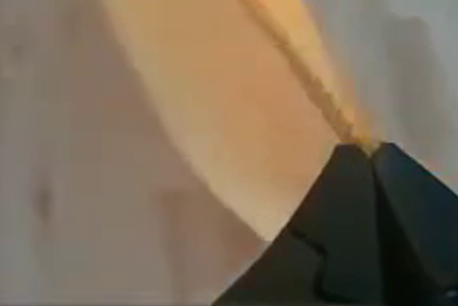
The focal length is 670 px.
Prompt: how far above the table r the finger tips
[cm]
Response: Approximately 21.5cm

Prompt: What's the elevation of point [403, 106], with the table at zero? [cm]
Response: Approximately 0.0cm

